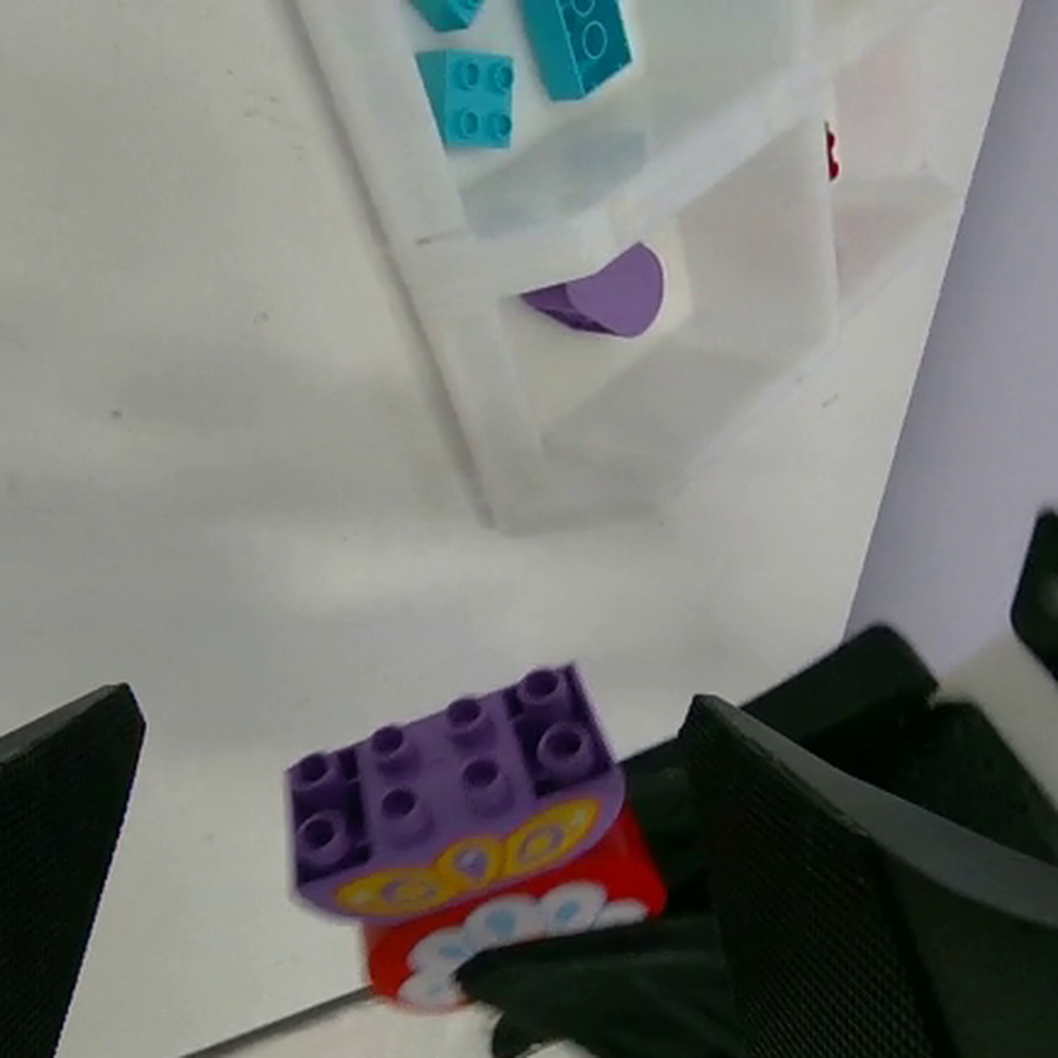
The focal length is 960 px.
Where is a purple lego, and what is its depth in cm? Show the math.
Position in the image: (483, 793)
Edge pixels: (294, 863), (605, 747)
Apparent span = √((605 − 294)² + (863 − 747)²) = 332 px
True span ≈ 6.1 cm
Distance from the camera = focal length × true span / apparent span = 960 × 6.1 / 332 = 17.6 cm
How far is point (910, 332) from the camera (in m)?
0.670
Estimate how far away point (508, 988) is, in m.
0.195
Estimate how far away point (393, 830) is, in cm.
17.3
